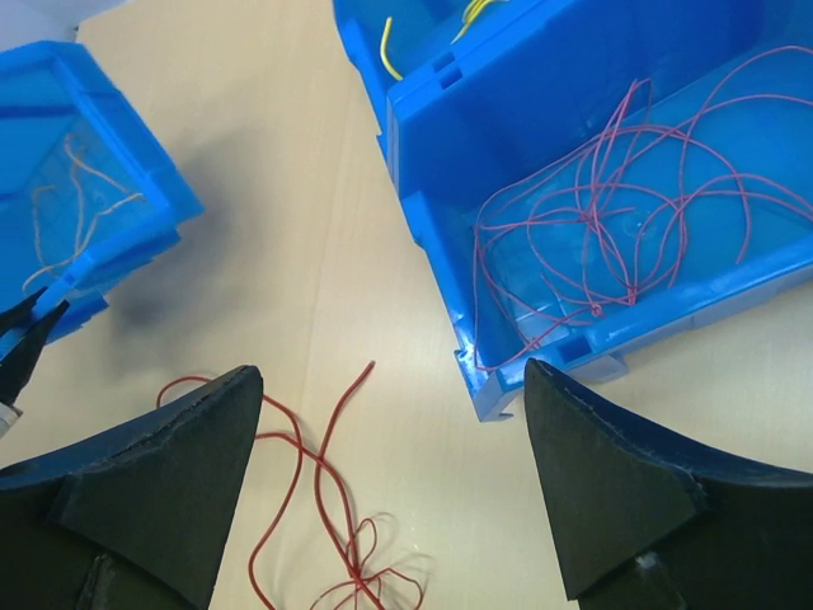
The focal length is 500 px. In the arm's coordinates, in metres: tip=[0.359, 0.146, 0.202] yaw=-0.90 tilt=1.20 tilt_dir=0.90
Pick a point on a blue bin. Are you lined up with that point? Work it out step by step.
Blue bin: pixel (94, 197)
Going straight down, the gripper lands at: (489, 395)
Error right in the image ≈ -0.358 m
Error up in the image ≈ 0.192 m
Image right, in the arm's axes = (cos(yaw), sin(yaw)) = (cos(-0.90), sin(-0.90)) = (0.622, -0.783)
Image up, in the arm's axes = (-sin(yaw), cos(yaw)) = (0.783, 0.622)
Move = error right · image right + error up · image up = -0.358 · (0.622, -0.783) + 0.192 · (0.783, 0.622) = (-0.072, 0.400) m
Goal = tip + move = (0.359, 0.146) + (-0.072, 0.400) = (0.287, 0.546) m
Distance to move = √((-0.072)² + 0.400²) = 0.406 m
Lined up (within 0.02 m)? 0.406 ≥ 0.02, so no
